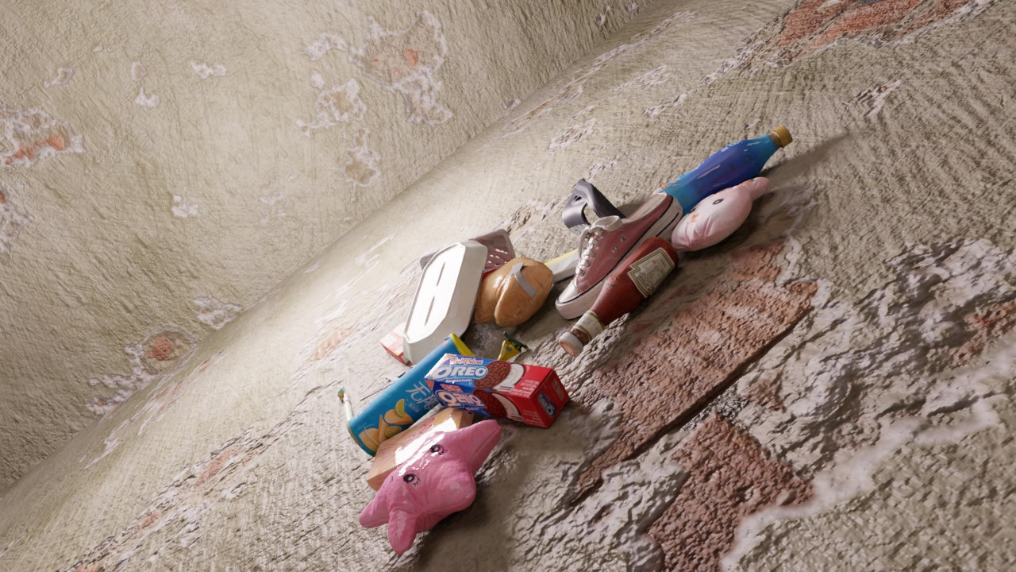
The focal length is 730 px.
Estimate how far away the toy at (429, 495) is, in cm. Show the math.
Opposite edges: (388, 537), (501, 428)
Real size ≈ 18.5 cm
Size in pixels = √((501 − 388)² + (537 − 428)²) = 157 px
Depth = focal length × real size ÷ size in pixels = 730 × 18.5 ÷ 157 = 86.0 cm
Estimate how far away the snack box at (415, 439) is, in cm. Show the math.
Opposite edges: (366, 482), (466, 411)
Real size ≈ 17.1 cm
Size in pixels = √((466 − 366)² + (482 − 411)²) = 123 px
Depth = focal length × real size ÷ size in pixels = 730 × 17.1 ÷ 123 = 101.5 cm
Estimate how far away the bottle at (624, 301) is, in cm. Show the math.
Opposite edges: (564, 350), (672, 246)
Real size ≈ 20.4 cm
Size in pixels = √((672 − 564)² + (350 − 246)²) = 150 px
Depth = focal length × real size ÷ size in pixels = 730 × 20.4 ÷ 150 = 99.3 cm
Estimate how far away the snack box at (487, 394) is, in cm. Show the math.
Opposite edges: (424, 376), (568, 400)
Real size ≈ 19.1 cm
Size in pixels = √((568 − 424)² + (400 − 376)²) = 146 px
Depth = focal length × real size ÷ size in pixels = 730 × 19.1 ÷ 146 = 95.5 cm
